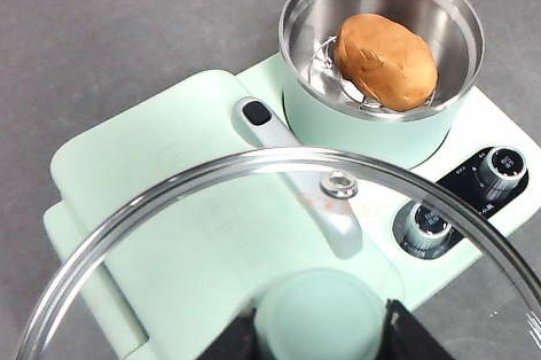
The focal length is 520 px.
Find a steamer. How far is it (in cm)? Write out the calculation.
Pixel: (347, 133)
Opposite edges: (282, 78), (483, 41)
Apparent size = sqrt((483 - 282)^2 + (78 - 41)^2) = 204 px
Actual size: about 15.5 cm
Distance = focal length * actual size / apparent size = 520 * 15.5 / 204 = 39.5 cm
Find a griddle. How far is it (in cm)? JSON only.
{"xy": [193, 253], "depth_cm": 36.5}
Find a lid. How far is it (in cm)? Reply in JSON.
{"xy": [175, 300], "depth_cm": 35.3}
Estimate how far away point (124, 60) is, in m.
0.541
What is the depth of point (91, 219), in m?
0.377
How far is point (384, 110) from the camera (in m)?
0.407
